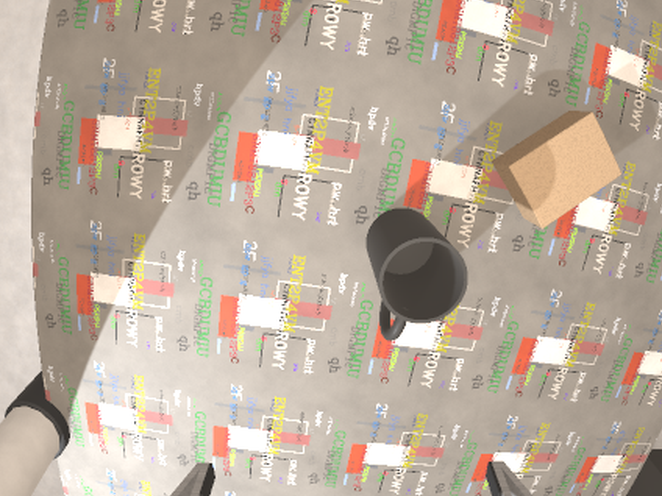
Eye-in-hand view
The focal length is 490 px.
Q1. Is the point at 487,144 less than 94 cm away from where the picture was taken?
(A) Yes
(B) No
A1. (A) Yes

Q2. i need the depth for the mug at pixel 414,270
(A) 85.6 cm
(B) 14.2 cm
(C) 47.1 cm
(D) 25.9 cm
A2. (C) 47.1 cm

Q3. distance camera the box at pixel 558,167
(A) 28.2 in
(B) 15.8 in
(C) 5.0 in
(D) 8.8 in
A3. (B) 15.8 in

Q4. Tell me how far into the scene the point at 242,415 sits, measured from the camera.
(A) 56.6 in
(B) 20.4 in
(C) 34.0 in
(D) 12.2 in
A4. (B) 20.4 in

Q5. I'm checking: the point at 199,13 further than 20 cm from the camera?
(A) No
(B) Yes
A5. (B) Yes

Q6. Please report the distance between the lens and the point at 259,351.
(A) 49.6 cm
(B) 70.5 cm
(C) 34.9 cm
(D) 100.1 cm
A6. (A) 49.6 cm

